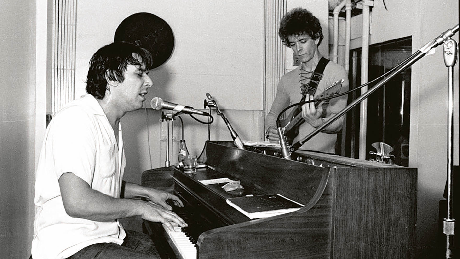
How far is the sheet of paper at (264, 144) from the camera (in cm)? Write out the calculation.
Endpoints: (243, 142), (280, 145)
Actual size ≈ 23.5 cm
Apparent size = sqrt((280 - 243)^2 + (145 - 142)^2) = 37 px
Focal length ≈ 440 px
Distance = focal length * actual size / apparent size = 440 * 23.5 / 37 = 279.5 cm
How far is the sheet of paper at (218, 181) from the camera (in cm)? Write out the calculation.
Endpoints: (200, 183), (231, 179)
Actual size ≈ 17.1 cm
Apparent size = sqrt((231 - 200)^2 + (183 - 179)^2) = 31 px
Distance = focal length * actual size / apparent size = 440 * 17.1 / 31 = 242.7 cm
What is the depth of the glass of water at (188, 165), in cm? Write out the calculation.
Endpoints: (189, 155), (189, 173)
Actual size ≈ 12.2 cm
Apparent size = 173 - 155 = 18 px
Distance = focal length * actual size / apparent size = 440 * 12.2 / 18 = 298.2 cm
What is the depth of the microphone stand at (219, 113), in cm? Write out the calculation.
Endpoints: (206, 93), (243, 150)
Actual size ≈ 40.7 cm
Apparent size = sqrt((243 - 206)^2 + (150 - 93)^2) = 68 px
Distance = focal length * actual size / apparent size = 440 * 40.7 / 68 = 263.4 cm
